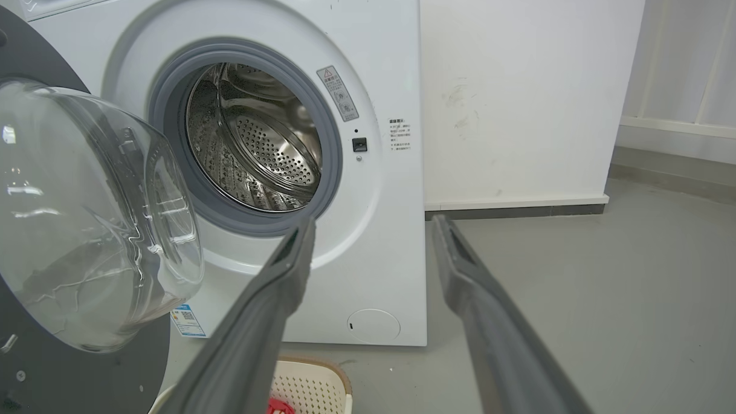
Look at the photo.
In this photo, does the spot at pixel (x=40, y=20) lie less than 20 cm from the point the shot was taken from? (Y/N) N
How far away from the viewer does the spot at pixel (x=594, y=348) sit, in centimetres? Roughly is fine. Roughly 64 cm.
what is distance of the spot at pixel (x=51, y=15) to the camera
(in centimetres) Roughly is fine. Estimated at 43 cm.
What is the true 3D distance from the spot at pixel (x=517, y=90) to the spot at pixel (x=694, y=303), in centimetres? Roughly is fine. Approximately 74 cm.
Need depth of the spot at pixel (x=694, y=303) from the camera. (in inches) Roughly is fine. Somewhere near 28 in.
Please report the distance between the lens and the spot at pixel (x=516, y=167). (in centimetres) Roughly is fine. The depth is 105 cm.
